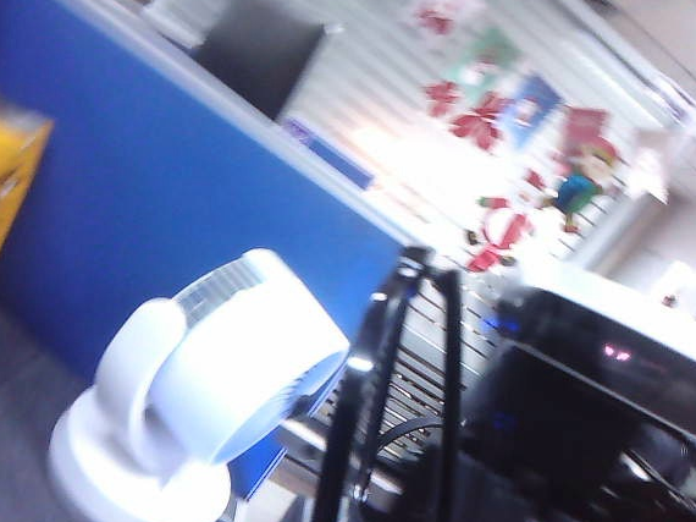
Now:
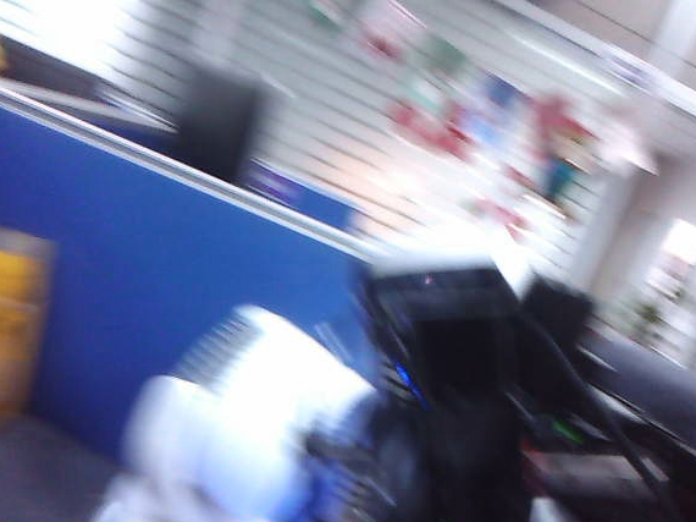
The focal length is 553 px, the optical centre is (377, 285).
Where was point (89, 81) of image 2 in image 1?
out of view
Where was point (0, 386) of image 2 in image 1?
out of view
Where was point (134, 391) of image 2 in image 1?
[114, 310]
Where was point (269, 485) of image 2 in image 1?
[237, 436]
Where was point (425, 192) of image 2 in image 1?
[442, 177]
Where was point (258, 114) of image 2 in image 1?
[303, 51]
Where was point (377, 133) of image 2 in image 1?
[408, 106]
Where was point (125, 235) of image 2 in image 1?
[138, 145]
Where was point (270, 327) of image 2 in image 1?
[272, 274]
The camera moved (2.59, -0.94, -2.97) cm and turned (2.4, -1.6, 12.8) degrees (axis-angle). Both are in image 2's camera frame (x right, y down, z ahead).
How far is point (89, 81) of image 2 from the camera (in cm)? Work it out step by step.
Same point in image 1: out of view, so can't triangulate
Depth: about 111.4 cm
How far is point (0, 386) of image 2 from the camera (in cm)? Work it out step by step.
Same point in image 1: out of view, so can't triangulate
Depth: about 65.8 cm
